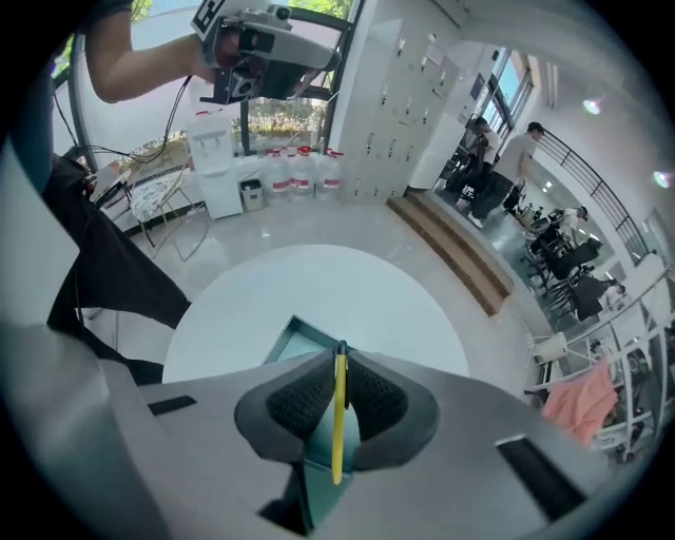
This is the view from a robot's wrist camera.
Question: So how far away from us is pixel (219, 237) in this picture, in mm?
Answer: 1462 millimetres

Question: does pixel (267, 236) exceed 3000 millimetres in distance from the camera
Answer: No

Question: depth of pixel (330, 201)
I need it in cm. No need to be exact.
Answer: 233 centimetres

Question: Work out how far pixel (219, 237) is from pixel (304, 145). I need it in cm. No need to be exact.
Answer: 194 centimetres

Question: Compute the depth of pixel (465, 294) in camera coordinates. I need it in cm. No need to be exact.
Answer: 174 centimetres

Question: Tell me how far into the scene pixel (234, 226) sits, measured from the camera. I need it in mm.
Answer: 1601 millimetres

